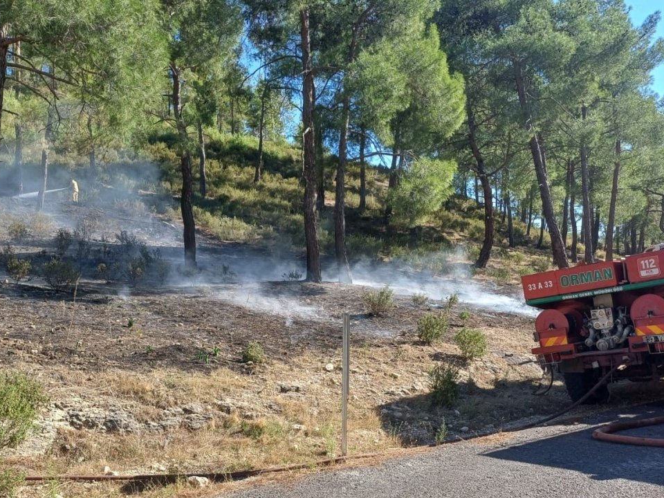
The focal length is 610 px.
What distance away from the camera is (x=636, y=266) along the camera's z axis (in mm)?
8118

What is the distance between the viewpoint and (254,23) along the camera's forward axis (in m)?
16.0

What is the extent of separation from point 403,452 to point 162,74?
27.6 ft

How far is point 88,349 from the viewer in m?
7.55

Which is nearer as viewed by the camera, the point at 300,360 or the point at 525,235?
the point at 300,360

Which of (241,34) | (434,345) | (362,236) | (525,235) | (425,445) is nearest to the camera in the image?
(425,445)

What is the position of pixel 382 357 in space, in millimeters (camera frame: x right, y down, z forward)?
(789, 1733, 9770)

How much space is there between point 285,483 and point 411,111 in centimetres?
1557

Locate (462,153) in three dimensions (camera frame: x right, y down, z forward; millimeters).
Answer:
(5155, -3781, 24654)

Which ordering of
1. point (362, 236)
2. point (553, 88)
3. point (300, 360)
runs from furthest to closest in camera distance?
point (362, 236) > point (553, 88) > point (300, 360)

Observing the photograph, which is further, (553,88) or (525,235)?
(525,235)

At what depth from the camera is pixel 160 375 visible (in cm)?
714

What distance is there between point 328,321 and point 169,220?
1553cm

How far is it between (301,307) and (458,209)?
3141cm

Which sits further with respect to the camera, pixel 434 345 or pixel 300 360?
pixel 434 345

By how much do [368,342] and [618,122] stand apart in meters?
19.8

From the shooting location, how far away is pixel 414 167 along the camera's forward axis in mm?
18095

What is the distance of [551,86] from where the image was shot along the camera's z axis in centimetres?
2041

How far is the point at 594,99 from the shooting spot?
25792 mm

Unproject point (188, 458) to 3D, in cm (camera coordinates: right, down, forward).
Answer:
(-140, 204, 586)

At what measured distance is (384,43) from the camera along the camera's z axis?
16.3 metres

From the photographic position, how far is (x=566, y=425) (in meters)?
7.45

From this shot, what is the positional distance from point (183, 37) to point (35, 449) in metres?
11.9
